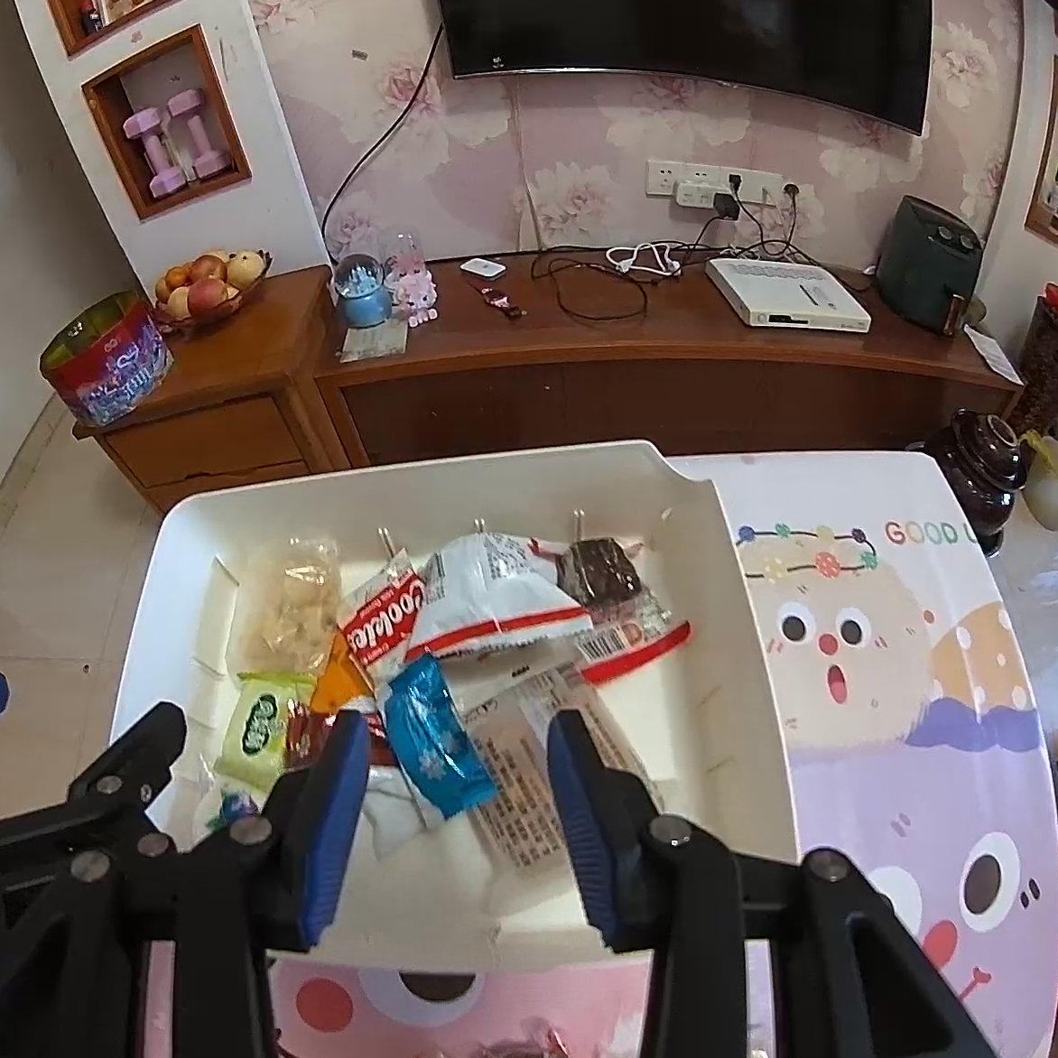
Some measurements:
If the robot picked up the blue packet, it would carry it to the brown cake by moving it to the right in the frame.
Along the image's vertical axis, the brown cake is displaced from the blue packet in this direction: up.
